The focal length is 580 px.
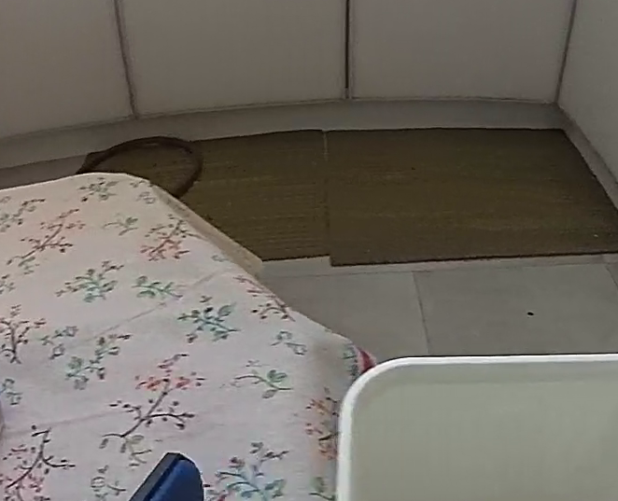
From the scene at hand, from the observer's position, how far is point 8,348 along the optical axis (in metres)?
0.375

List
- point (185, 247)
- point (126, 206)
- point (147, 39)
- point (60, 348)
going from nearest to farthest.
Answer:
point (60, 348) < point (185, 247) < point (126, 206) < point (147, 39)

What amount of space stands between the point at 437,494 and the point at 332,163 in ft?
2.338

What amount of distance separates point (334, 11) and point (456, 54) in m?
0.234

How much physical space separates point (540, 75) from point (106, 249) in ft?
2.832

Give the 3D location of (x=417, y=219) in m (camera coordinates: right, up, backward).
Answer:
(0.168, 0.049, -0.888)

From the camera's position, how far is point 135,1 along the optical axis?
0.911m

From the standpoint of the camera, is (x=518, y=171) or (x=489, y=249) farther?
(x=518, y=171)

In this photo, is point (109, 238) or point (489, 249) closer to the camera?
point (109, 238)

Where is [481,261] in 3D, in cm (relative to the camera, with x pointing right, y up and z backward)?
(24.7, -1.5, -80.5)

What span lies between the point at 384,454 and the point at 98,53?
35.48 inches

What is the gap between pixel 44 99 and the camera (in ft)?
3.360

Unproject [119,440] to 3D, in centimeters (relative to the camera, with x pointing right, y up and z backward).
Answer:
(-11.7, -10.9, -31.9)

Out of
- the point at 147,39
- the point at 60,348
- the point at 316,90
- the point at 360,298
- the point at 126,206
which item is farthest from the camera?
the point at 316,90

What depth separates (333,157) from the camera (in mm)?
1042

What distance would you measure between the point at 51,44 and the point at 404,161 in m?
0.701

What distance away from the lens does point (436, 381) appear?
0.342 metres

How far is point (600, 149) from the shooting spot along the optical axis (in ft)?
2.791

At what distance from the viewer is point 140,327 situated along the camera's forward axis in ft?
1.276

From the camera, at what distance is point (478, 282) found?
0.772m

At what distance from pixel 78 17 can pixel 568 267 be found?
0.931 meters

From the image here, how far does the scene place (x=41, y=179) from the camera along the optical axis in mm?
1097
